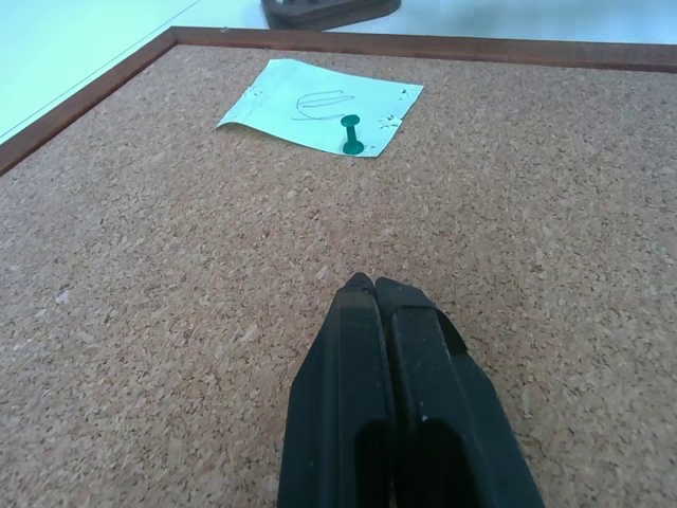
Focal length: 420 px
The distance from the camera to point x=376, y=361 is 7cm.
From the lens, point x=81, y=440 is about 9cm away.
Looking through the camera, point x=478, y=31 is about 22cm away.
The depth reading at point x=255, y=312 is 11cm.
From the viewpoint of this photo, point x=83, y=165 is 17cm away.
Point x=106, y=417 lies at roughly 10cm from the camera.
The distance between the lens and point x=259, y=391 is 10cm.
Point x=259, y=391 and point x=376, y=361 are 4cm apart.
